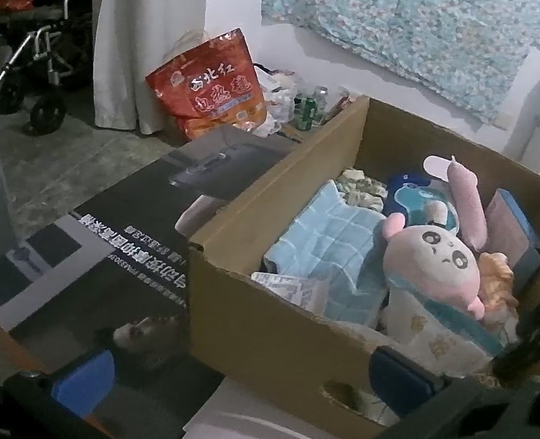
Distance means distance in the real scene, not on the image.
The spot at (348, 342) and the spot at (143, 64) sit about 5 feet from each other.
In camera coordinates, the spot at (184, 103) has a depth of 5 feet.
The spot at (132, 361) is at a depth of 1 foot.
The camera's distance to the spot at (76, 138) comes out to 5 feet.
